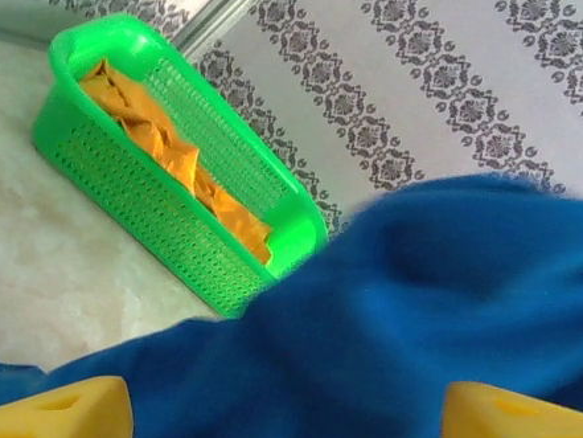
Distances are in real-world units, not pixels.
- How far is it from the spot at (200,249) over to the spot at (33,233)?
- 15.0 cm
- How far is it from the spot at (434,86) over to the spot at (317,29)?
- 19.2 cm
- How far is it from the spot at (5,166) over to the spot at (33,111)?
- 9.7 cm
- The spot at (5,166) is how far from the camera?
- 45.1 cm
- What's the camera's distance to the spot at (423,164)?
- 73.7 cm
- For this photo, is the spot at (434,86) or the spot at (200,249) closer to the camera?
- the spot at (200,249)
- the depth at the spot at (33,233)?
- 43.1 cm
